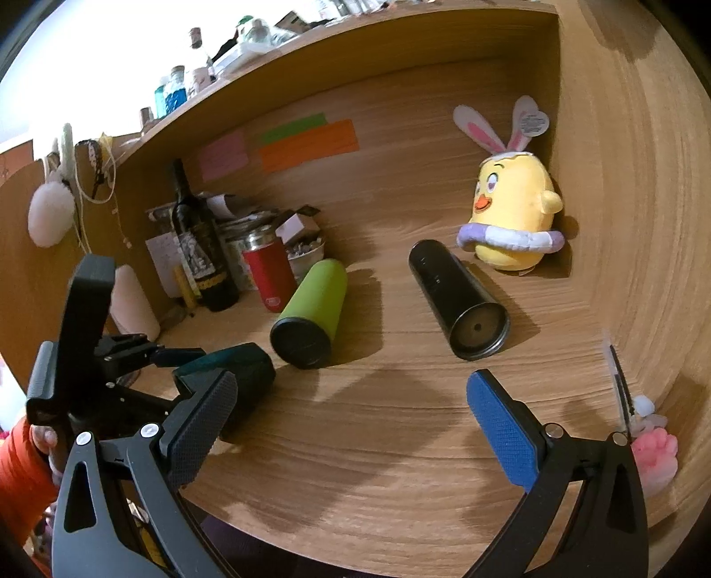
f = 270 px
- how far apart pixel (395, 226) and the teal cup seen at (249, 365)
Options: 757 millimeters | 384 millimeters | 194 millimeters
- 384 millimeters
- Figure out whether the teal cup seen at (249, 365) or pixel (243, 331) is nearer the camera.
Options: the teal cup seen at (249, 365) | pixel (243, 331)
- the teal cup seen at (249, 365)
- What is the Euclidean distance between pixel (495, 434) and pixel (426, 268)?
Options: 399 millimeters | 255 millimeters
- 255 millimeters
- Tell me how far into the scene pixel (267, 121) sits, measured from the camera.
Options: 313 millimeters | 214 millimeters | 459 millimeters
- 459 millimeters
- How far back from the lens is pixel (395, 226)?
Options: 510 millimeters | 264 millimeters
- 510 millimeters
- What's the difference between how far pixel (455, 405) is and how far pixel (495, 434) is from the camera?
Options: 73 millimeters | 44 millimeters | 122 millimeters
- 122 millimeters
- distance camera pixel (440, 82)
Options: 718 millimeters | 346 millimeters
- 346 millimeters
